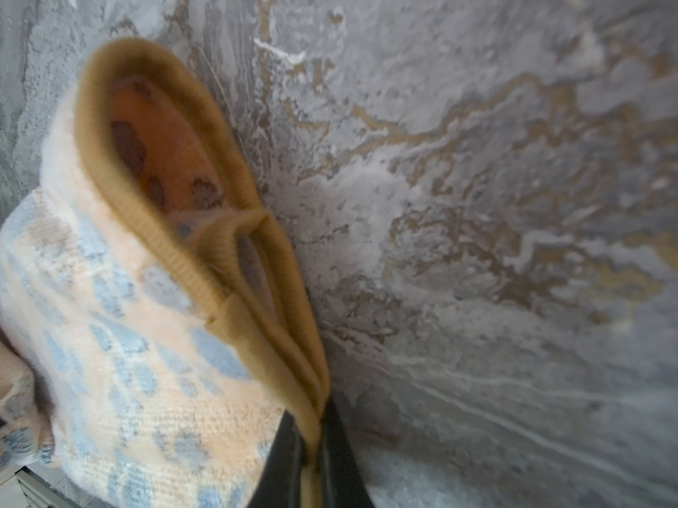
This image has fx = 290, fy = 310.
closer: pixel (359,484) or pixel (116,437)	pixel (359,484)
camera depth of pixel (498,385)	7.4 centimeters
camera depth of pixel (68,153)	7.0 centimeters
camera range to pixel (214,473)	11.0 centimeters
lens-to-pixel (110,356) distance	11.8 centimeters
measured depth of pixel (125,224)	6.9 centimeters
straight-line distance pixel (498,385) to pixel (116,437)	16.9 centimeters
